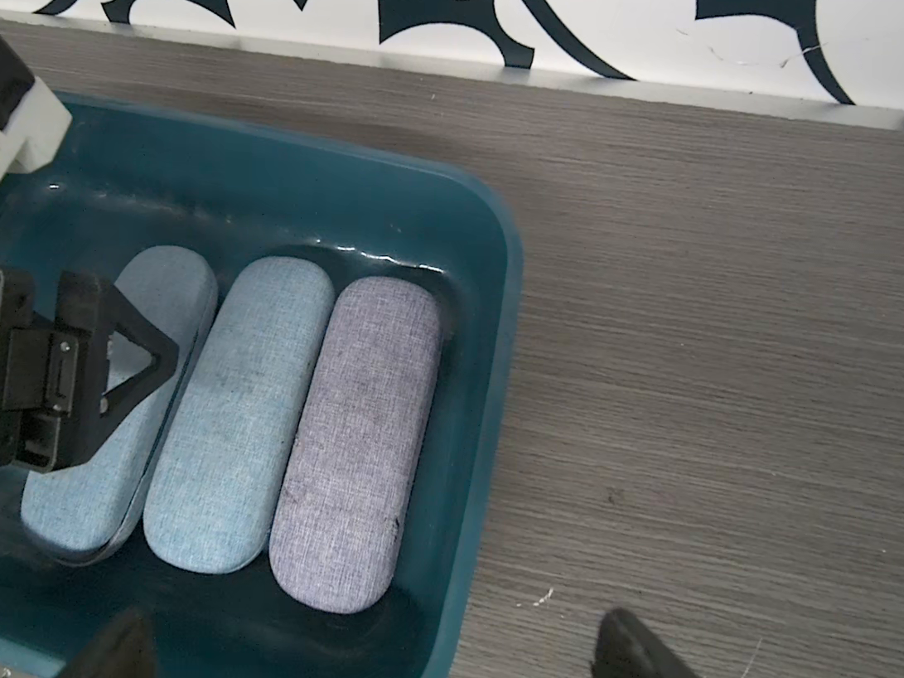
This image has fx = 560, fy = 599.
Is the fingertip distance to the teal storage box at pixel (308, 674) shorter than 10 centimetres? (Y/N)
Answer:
N.
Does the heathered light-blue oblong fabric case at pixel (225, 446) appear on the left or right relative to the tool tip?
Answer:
Left.
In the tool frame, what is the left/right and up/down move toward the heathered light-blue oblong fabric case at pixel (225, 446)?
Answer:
7.5 centimetres left; 8.0 centimetres down.
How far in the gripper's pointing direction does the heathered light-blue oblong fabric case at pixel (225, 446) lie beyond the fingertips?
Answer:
14.7 centimetres.
